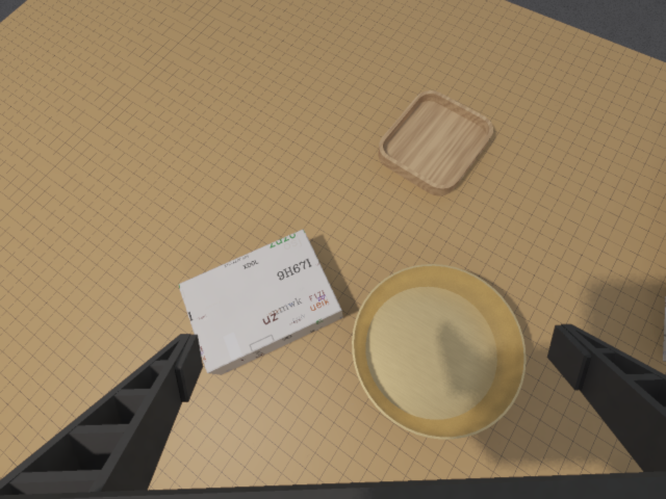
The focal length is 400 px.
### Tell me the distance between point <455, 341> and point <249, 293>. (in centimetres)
18 cm

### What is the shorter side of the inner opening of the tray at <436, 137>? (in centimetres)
8 cm

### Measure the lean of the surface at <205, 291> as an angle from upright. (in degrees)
90 deg

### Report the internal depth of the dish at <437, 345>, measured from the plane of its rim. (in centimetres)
3 cm

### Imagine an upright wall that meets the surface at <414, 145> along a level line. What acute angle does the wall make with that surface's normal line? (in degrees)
0 deg

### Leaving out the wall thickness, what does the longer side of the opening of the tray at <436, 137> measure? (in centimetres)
9 cm

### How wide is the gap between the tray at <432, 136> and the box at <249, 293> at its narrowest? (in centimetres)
11 cm

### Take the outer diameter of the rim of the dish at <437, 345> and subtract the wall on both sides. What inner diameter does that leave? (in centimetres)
13 cm

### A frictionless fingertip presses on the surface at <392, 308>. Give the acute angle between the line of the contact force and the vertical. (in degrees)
0 deg

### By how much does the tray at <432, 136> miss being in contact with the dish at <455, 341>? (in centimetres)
9 cm

